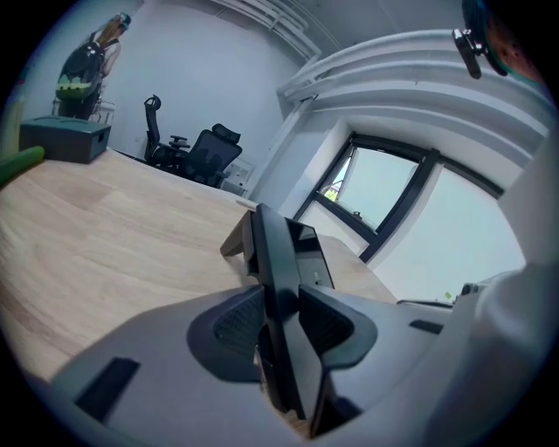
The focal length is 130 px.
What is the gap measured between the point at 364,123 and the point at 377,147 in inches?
10.29

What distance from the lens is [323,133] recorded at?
1231 millimetres

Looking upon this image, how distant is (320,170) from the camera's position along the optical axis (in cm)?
135.2

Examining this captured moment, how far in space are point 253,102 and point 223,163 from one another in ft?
3.898

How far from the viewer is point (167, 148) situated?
0.835 m

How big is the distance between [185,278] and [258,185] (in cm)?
215.4

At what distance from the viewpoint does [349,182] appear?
141.6cm

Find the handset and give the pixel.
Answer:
(277, 279)

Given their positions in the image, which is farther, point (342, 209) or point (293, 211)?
point (293, 211)

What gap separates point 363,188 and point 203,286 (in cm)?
155.5

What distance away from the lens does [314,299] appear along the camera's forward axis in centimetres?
8.0

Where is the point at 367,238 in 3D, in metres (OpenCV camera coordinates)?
(0.678, 0.130, 0.911)

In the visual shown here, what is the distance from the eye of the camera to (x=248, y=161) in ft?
6.501

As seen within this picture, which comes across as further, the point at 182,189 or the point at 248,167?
the point at 248,167

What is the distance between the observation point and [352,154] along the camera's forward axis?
129.6 cm

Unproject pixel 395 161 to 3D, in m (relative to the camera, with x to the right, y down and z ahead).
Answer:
(1.054, -0.551, 0.914)

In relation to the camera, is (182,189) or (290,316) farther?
(182,189)

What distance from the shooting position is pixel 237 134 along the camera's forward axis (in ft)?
4.183
